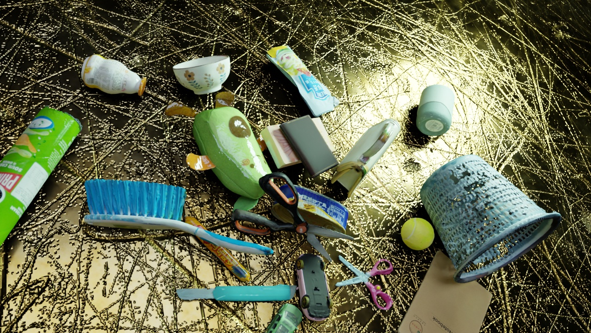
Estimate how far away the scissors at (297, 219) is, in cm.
75.2
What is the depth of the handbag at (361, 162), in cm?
85.1
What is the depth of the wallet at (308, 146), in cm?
84.5
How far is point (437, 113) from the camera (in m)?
1.002
